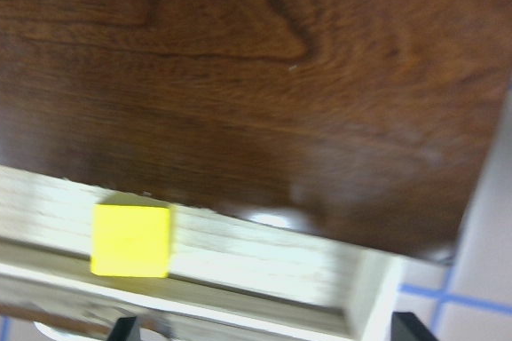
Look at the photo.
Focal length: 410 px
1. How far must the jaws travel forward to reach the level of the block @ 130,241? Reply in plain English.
Approximately 14.2 centimetres.
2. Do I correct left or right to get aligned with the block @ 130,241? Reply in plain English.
Left, that's it.
